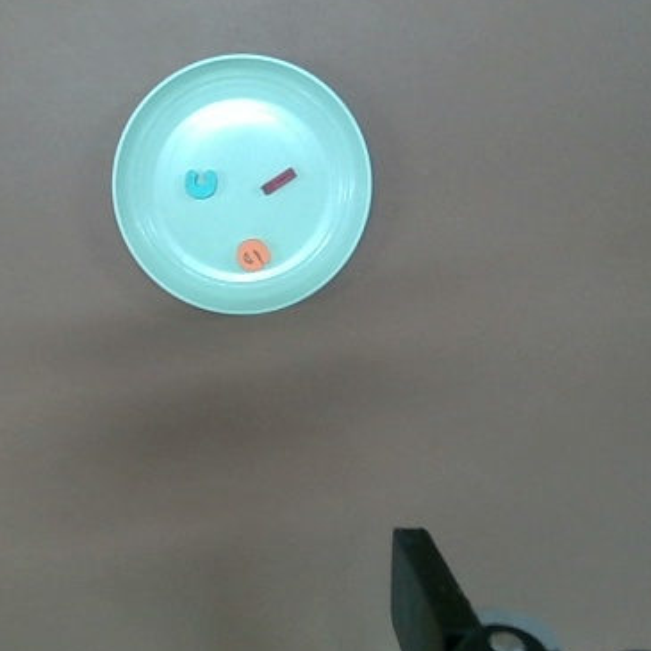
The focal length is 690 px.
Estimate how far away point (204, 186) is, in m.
0.54
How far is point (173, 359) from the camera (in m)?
0.58
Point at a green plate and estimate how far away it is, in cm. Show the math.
Position in the image: (193, 116)
Edges: (113, 185), (371, 185)
Apparent size = 371 - 113 = 258 px
True size ~ 19.7 cm
Depth = focal length * true size / apparent size = 690 * 19.7 / 258 = 52.7 cm
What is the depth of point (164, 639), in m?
0.63
